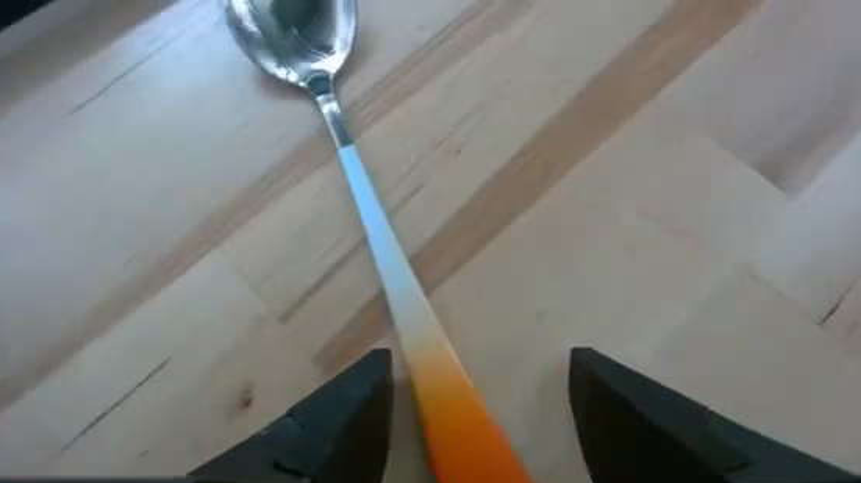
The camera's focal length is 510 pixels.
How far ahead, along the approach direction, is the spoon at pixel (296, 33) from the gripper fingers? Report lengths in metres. around 0.032 metres
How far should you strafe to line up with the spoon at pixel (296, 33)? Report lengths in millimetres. 43 millimetres left
